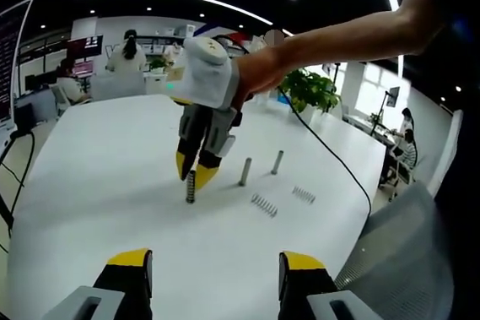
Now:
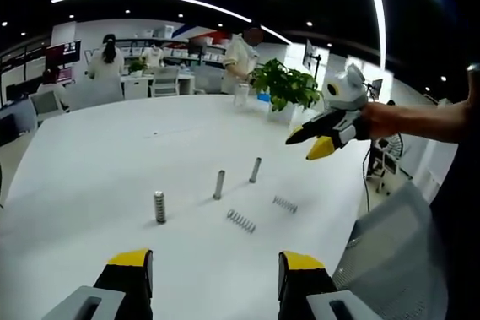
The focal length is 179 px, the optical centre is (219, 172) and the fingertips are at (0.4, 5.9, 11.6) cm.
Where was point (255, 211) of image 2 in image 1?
[276, 198]
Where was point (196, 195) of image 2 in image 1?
[222, 180]
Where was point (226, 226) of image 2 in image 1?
[249, 210]
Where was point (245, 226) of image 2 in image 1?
[268, 209]
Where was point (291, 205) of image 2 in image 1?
[309, 196]
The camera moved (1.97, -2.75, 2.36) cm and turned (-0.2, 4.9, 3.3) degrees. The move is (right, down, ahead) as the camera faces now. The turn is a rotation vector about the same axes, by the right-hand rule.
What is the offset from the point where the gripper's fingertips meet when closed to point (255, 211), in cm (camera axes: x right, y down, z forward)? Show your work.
Match in image 1: (276, 198)
Lens distortion: small
Corrected for the turn = (276, 198) rotated by (0.2, -4.9, -3.3) degrees = (261, 194)
Shift in y = 194 − 211 = -17 px
Pixels from centre = 194 − 172 = 22 px
Depth = (focal length × move down − pixels from centre × move ahead) / shift = (179 × (-2.75) − 22 × 2.36) / (-17) = (-492.25 − 51.92) / (-17) = -544.17 / (-17) = 32.0 cm
Right of the camera ≈ 6.6 cm
Down from the camera ≈ 7.3 cm
Offset = (right, down, depth) − fingertips = (6.6, 7.3, 32.0) − (0.4, 5.9, 11.6) = (6.2, 1.4, 20.4) cm
Is that point where the fingertips would close? no
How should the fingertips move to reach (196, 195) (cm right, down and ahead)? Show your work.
Match in image 1: (222, 180)
Lens distortion: small
Corrected for the turn = (222, 180) rotated by (0.2, -4.9, -3.3) degrees = (207, 180)
Shift in y = 180 − 195 = -15 px
Pixels from centre = 180 − 172 = 8 px
Depth = (focal length × move down − pixels from centre × move ahead) / shift = (179 × (-2.75) − 8 × 2.36) / (-15) = (-492.25 − 18.88) / (-15) = -511.13 / (-15) = 34.1 cm
Right of the camera ≈ -4.5 cm
Down from the camera ≈ 4.5 cm
Offset = (right, down, depth) − fingertips = (-4.5, 4.5, 34.1) − (0.4, 5.9, 11.6) = (-4.9, -1.4, 22.5) cm
Is that point where the fingertips would close? no
